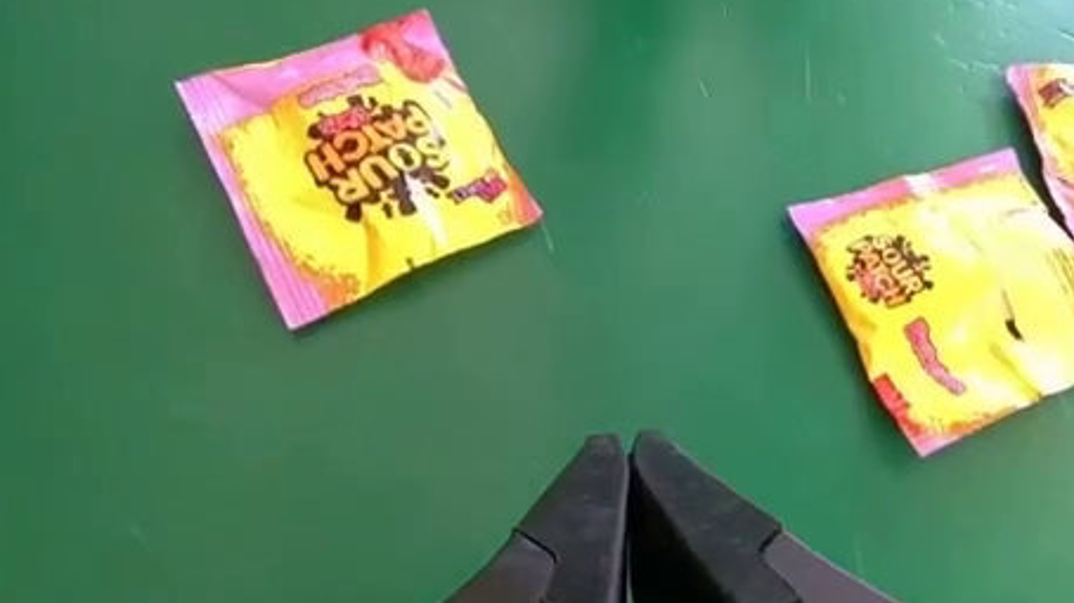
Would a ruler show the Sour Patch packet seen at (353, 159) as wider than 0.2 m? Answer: No
